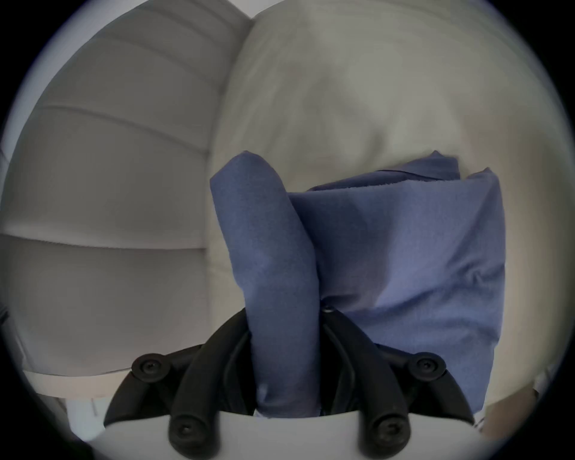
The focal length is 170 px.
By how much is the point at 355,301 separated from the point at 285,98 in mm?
252

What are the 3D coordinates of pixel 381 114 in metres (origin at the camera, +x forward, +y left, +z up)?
(0.123, -0.090, 0.112)

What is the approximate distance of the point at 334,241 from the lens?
11.7 cm

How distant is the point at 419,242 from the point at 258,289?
11.7cm

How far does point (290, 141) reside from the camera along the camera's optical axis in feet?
0.587

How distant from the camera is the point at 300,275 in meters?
0.080

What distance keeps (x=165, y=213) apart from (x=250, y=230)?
0.162 m

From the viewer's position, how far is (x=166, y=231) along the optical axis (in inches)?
6.88

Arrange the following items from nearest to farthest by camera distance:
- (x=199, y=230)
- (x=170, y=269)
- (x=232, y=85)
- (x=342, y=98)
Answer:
1. (x=342, y=98)
2. (x=170, y=269)
3. (x=199, y=230)
4. (x=232, y=85)

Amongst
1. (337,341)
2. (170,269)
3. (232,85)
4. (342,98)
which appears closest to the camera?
(337,341)

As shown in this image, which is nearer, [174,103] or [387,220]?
[387,220]

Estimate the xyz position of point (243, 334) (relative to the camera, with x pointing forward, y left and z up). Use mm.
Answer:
(70, 21, -49)

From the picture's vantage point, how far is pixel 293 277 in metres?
0.079

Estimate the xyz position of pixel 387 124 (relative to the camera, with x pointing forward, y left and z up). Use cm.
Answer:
(12.1, -9.2, 9.9)

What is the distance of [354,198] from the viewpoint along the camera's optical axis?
0.378 ft

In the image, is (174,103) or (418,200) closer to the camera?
(418,200)

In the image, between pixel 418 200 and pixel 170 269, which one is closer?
pixel 418 200

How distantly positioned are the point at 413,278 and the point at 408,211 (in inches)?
2.08

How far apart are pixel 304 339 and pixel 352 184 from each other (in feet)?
0.388

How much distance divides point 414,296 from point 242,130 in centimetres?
30.2

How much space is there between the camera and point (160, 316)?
155 millimetres

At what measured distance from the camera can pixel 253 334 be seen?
73 millimetres

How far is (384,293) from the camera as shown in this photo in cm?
11.6
